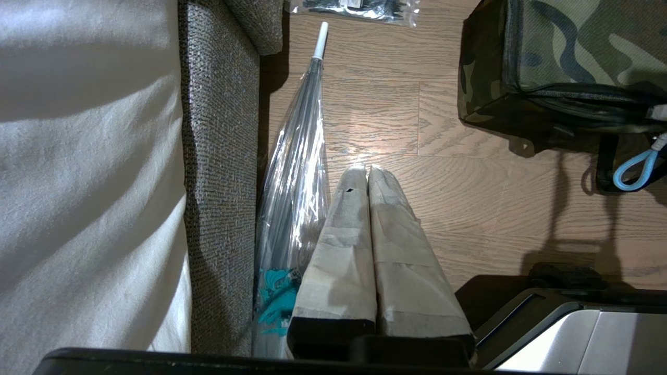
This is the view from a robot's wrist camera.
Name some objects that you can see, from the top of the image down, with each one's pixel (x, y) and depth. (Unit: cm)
- gray fabric sofa: [222, 42], 32.8 cm
- camouflage bag: [531, 70], 41.0 cm
- clear plastic umbrella: [294, 203], 53.9 cm
- white blanket: [93, 249], 17.4 cm

